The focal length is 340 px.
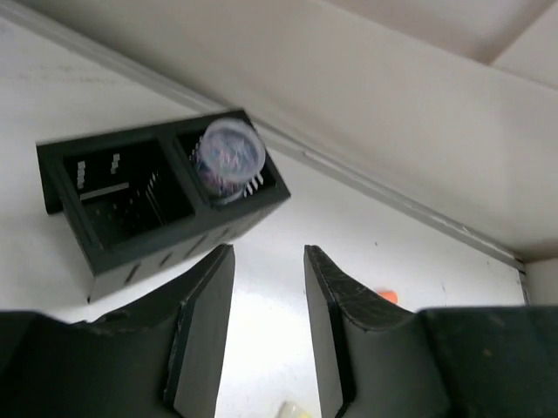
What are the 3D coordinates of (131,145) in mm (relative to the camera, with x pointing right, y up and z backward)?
(-124, 56, -281)

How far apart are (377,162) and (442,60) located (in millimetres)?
218

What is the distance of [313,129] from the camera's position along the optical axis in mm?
552

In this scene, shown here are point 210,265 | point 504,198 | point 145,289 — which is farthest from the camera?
point 504,198

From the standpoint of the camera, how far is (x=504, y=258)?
0.753 metres

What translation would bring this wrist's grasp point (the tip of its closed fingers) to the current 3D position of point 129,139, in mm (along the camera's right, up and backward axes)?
(-118, 77, -128)

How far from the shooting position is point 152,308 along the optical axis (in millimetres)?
80

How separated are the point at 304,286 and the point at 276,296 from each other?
0.046 m

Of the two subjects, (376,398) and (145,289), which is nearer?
(376,398)

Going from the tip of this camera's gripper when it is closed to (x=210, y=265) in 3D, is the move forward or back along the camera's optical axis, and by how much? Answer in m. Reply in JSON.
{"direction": "back", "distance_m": 0.034}

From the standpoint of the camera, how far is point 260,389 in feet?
1.254

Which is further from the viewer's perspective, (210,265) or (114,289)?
(114,289)

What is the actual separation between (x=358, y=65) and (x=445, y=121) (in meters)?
0.156

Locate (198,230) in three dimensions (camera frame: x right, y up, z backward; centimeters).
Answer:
(-6.8, -1.3, -28.0)

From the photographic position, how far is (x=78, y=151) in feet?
0.836

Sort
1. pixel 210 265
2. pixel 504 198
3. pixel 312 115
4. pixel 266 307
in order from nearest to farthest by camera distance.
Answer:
pixel 210 265, pixel 266 307, pixel 312 115, pixel 504 198

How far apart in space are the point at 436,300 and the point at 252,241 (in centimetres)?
35.3

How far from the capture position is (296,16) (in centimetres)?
39.2

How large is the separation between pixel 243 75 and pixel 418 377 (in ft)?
1.648

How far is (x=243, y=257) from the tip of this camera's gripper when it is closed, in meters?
0.291

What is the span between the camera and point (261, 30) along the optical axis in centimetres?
41.8

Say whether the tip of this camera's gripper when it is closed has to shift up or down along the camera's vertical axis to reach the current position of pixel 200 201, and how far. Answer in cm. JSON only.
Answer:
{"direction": "up", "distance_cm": 2.7}

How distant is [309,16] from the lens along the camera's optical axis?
389 millimetres

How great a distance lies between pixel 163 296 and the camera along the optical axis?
0.089m

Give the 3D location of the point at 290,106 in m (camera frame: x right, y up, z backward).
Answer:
(0.014, 0.163, -0.519)

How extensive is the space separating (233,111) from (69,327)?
328 millimetres

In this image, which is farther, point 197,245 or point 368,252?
point 368,252
